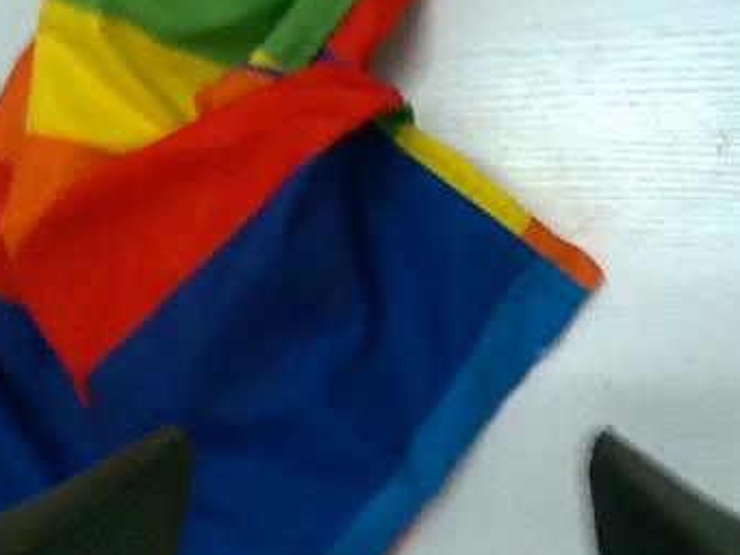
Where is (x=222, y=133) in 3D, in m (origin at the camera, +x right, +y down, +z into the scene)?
(-0.060, -0.058, 0.359)

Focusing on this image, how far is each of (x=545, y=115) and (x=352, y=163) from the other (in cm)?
9.4

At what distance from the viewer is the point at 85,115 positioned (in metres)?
0.413

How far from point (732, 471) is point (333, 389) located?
0.590 feet

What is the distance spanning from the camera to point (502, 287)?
380 mm

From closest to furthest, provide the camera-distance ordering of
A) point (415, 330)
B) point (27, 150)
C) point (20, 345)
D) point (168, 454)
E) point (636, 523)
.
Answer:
point (636, 523)
point (168, 454)
point (415, 330)
point (27, 150)
point (20, 345)

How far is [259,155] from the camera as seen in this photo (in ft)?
1.163

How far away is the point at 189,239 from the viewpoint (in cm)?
37.1

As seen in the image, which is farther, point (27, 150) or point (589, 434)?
point (27, 150)

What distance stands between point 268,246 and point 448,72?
0.427ft

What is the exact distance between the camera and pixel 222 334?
1.210ft

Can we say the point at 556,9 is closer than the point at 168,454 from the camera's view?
No

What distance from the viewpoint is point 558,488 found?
38.3 cm

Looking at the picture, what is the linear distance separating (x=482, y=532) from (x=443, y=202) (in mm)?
155

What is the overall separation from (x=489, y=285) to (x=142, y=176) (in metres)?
0.157

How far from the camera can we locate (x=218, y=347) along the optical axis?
1.217 feet

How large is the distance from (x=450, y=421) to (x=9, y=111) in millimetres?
297

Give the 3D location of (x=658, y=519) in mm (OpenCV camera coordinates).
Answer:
(36, 30, 103)

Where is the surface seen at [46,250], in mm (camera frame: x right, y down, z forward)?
(-147, -11, 399)

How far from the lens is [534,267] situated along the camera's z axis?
37.8 centimetres

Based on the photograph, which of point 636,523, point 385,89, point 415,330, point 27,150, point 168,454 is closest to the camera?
point 636,523

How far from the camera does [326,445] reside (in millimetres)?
385
